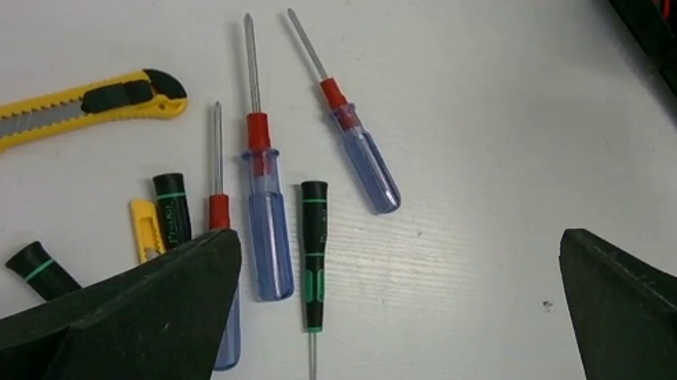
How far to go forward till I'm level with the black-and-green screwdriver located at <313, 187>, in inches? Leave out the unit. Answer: 5
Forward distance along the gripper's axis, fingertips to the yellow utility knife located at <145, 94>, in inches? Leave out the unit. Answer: 6
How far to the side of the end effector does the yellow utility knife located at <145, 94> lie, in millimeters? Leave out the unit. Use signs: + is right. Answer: -154
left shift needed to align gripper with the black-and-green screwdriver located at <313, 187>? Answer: Yes
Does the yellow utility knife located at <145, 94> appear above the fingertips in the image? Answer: Yes
